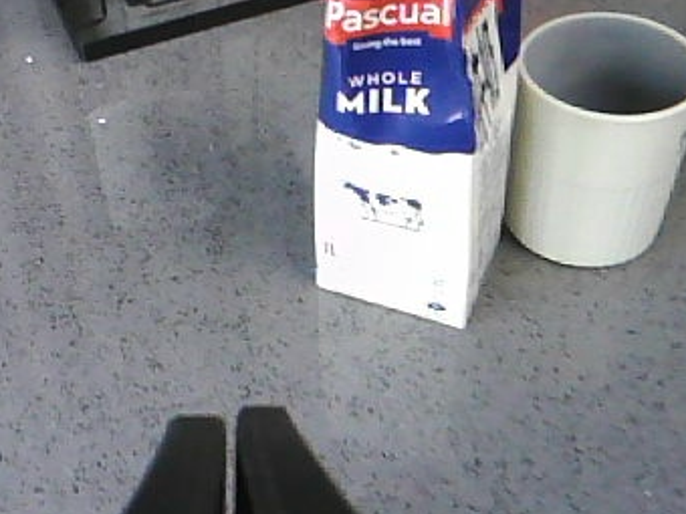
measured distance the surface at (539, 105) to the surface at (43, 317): 25.9 centimetres
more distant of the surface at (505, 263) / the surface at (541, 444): the surface at (505, 263)
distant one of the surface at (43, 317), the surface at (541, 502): the surface at (43, 317)
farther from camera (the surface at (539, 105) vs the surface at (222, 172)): the surface at (222, 172)
